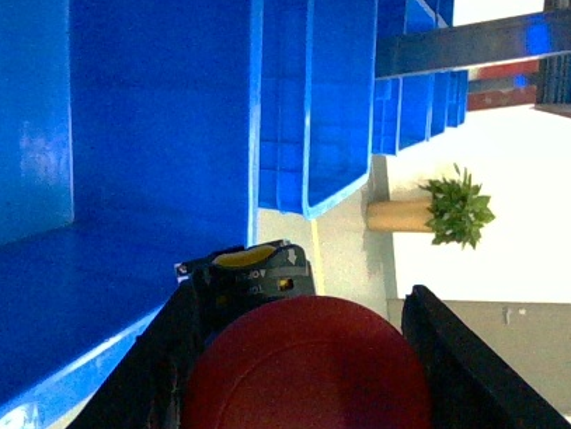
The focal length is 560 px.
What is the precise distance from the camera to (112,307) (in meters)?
0.315

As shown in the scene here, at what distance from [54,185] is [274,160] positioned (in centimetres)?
22.8

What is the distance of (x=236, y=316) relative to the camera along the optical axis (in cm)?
10.6

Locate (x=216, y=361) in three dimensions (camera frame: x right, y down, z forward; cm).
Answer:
(-1.0, 2.1, 8.2)

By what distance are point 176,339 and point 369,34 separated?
753mm

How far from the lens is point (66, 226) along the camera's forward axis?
0.427m

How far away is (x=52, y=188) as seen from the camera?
416 mm

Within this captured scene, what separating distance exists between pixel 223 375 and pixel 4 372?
0.199 meters

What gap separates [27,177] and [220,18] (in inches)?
7.16

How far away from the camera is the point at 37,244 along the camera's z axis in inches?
15.39

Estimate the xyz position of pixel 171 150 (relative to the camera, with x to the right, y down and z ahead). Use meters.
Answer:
(-0.083, -0.046, 0.399)

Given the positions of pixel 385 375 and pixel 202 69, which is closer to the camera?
pixel 385 375

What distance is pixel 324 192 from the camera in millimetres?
674

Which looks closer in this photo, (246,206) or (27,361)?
(27,361)

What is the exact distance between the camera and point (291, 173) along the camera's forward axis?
0.563 metres

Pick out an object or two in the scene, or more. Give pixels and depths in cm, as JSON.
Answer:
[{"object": "red button", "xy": [300, 412], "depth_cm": 8.0}]

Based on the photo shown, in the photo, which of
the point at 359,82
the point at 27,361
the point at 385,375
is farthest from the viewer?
the point at 359,82

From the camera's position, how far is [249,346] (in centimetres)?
8.2
